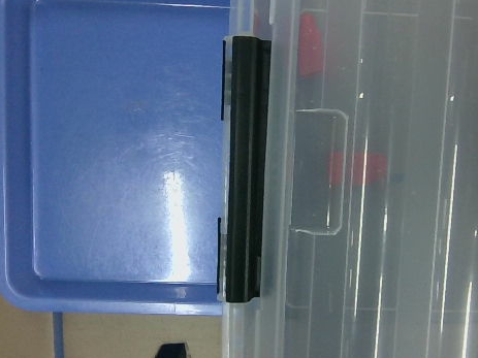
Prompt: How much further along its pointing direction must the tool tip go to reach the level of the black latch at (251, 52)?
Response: About 0.165 m.

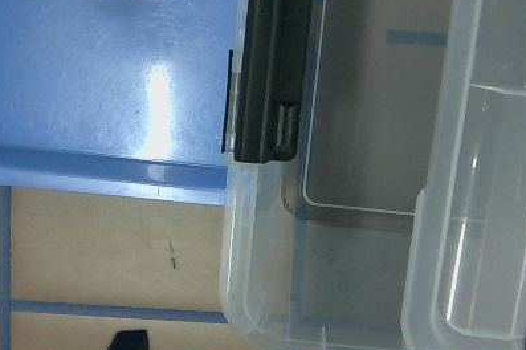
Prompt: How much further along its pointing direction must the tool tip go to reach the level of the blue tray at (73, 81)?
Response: About 0.323 m.

